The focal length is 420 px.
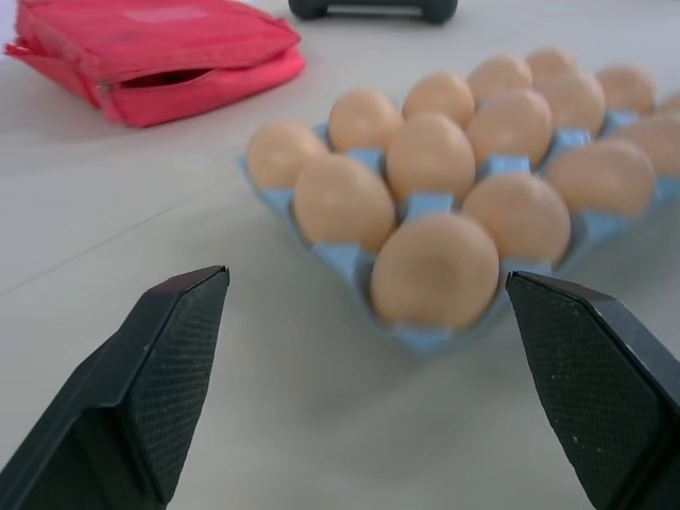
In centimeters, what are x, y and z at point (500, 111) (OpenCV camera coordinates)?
(7.8, -7.0, 20.1)

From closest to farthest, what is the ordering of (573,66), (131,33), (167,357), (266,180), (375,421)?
1. (167,357)
2. (375,421)
3. (266,180)
4. (573,66)
5. (131,33)

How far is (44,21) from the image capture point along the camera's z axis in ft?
1.178

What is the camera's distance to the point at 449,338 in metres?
0.128

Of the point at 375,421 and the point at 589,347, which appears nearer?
the point at 589,347

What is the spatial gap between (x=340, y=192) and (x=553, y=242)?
7.8 centimetres

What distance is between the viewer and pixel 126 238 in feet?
0.711

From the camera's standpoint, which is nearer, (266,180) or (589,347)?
(589,347)

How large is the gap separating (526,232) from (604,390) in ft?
0.290

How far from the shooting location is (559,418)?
7.8 centimetres

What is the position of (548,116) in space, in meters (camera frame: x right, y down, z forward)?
(0.098, -0.066, 0.194)

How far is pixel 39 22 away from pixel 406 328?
42.5cm

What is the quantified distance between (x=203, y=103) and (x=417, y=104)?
18.3cm

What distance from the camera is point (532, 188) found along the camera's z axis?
15.1 centimetres

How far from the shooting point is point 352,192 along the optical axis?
0.159m

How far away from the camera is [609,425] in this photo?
6.5cm

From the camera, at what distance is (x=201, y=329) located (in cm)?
8.2

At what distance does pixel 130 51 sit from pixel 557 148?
0.312m

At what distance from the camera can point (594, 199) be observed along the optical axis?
0.164 m

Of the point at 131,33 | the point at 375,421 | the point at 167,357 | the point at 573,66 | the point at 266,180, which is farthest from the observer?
the point at 131,33

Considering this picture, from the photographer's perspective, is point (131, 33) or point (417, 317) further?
point (131, 33)

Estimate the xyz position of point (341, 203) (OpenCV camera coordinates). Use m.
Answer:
(0.001, -0.020, 0.156)
